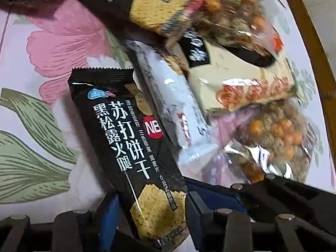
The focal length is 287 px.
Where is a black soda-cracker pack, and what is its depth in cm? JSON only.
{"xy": [126, 141], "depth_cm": 16.6}
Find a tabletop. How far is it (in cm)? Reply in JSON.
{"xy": [55, 38], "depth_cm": 20.5}
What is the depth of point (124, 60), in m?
0.229
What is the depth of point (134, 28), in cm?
22.0
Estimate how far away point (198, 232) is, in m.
0.107
